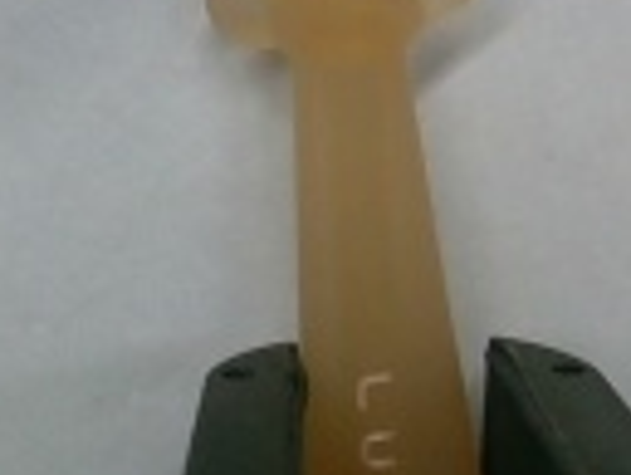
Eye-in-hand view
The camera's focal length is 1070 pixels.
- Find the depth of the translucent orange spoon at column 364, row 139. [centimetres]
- 9.0 centimetres.
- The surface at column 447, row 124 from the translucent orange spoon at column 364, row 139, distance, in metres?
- 0.027 metres.
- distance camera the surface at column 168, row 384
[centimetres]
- 11.0 centimetres.
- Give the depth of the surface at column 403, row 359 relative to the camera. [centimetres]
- 8.5 centimetres.
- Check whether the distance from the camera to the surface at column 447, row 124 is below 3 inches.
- No.
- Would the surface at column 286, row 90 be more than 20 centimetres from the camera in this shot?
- No.
